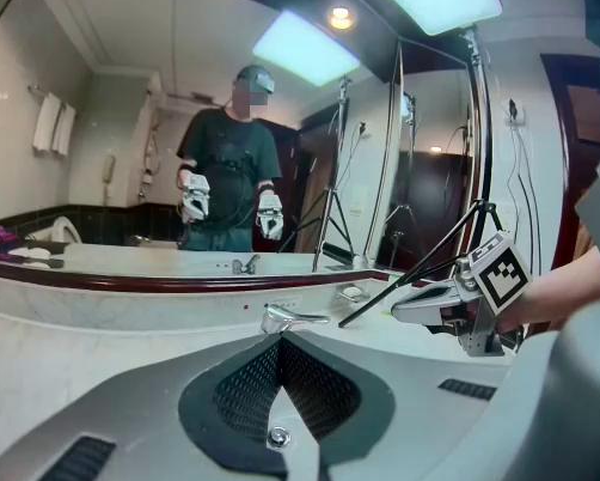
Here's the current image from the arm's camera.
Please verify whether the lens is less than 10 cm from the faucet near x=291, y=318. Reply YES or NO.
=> NO
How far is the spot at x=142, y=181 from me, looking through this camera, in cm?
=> About 147.5 cm
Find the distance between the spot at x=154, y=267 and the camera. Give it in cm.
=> About 55.0 cm
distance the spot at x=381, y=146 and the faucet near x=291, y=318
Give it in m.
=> About 1.079 m
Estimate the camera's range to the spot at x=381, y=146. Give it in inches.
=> About 37.9 in
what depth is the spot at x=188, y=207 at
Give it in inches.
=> About 21.8 in
